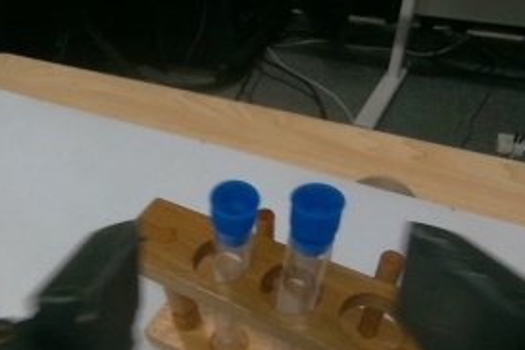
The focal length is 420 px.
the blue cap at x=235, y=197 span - 2 centimeters.
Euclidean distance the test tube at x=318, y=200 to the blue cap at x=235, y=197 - 3 centimeters.
